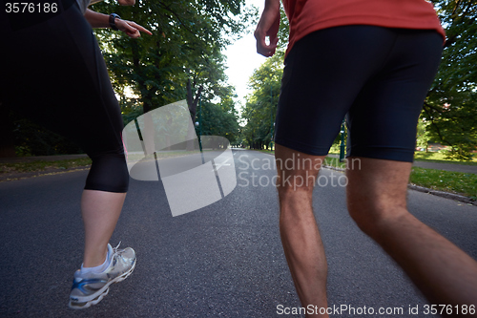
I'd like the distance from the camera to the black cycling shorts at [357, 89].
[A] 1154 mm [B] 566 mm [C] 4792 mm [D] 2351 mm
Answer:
B
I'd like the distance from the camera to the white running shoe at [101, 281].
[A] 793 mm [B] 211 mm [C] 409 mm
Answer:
A
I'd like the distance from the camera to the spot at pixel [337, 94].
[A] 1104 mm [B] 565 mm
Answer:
B
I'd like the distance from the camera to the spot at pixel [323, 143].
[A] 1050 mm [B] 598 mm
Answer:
B
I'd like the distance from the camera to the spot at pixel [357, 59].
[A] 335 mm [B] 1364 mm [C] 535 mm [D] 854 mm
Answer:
C
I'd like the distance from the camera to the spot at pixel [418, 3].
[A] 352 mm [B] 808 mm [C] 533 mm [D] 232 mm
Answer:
C
